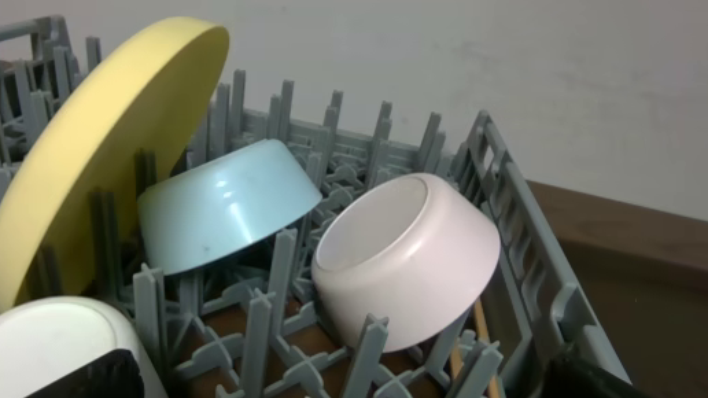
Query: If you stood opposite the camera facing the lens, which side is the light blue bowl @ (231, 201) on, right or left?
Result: right
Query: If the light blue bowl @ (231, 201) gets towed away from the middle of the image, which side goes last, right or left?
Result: right
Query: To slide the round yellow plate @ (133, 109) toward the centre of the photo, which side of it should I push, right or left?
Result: left
